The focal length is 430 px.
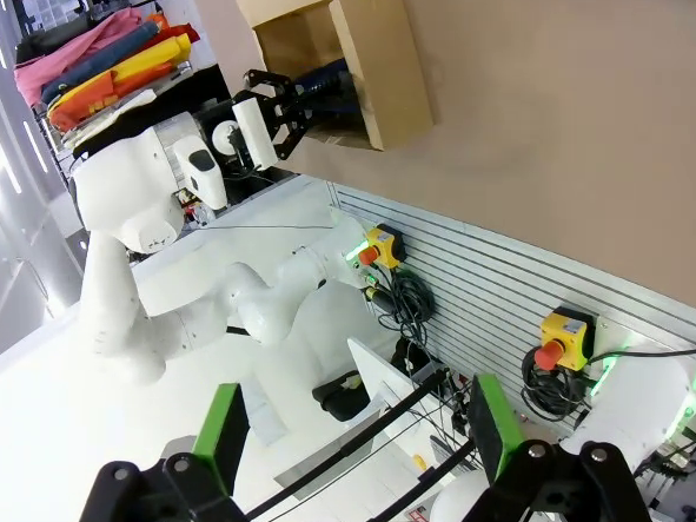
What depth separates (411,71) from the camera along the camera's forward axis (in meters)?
0.455

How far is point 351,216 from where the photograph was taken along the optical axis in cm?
113.4

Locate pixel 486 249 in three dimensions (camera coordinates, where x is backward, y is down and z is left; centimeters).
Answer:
(-75.3, -2.2, -25.4)

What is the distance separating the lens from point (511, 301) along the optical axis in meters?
0.765

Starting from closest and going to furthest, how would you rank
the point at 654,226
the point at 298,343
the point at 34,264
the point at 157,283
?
the point at 654,226 < the point at 157,283 < the point at 298,343 < the point at 34,264

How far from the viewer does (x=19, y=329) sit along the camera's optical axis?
2.623m

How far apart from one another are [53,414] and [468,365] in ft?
6.612

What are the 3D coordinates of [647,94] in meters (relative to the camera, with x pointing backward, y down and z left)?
(-0.259, -0.131, -0.234)

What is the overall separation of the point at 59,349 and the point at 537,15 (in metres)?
2.187

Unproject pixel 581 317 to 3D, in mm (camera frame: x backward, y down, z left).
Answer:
(-614, 90, -375)

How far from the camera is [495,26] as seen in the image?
1.131 feet

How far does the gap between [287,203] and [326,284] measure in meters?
0.503

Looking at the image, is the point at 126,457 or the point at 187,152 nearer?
the point at 187,152

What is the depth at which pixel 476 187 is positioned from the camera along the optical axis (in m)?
0.497

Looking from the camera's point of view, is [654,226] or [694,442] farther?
[694,442]

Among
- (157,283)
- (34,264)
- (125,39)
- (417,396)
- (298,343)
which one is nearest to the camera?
(417,396)

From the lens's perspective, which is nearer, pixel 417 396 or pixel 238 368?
pixel 417 396

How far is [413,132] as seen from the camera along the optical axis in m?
0.486

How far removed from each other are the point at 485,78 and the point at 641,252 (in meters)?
0.231

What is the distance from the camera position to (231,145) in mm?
453

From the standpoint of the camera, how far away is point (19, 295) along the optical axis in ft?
9.627

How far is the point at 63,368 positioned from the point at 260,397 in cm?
113.8

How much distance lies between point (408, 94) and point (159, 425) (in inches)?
87.98
